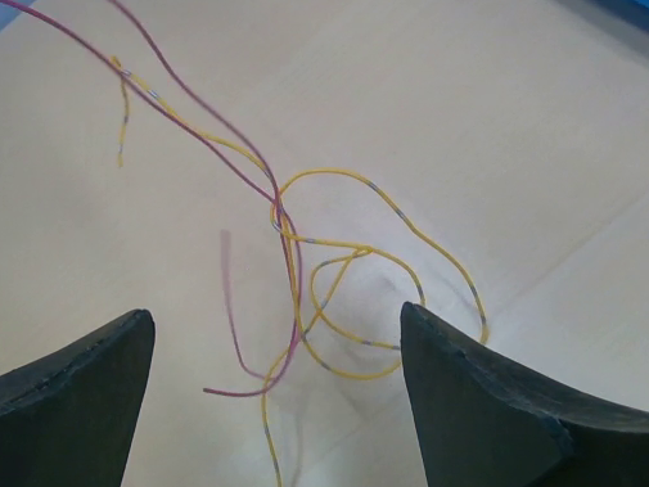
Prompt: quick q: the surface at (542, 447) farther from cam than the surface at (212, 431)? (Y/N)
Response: N

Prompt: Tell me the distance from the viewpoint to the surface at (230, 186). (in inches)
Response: 11.3 in

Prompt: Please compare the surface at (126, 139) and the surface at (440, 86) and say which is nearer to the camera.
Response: the surface at (440, 86)

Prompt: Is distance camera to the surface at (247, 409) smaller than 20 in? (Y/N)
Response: Y

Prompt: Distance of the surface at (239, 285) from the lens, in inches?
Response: 10.1 in

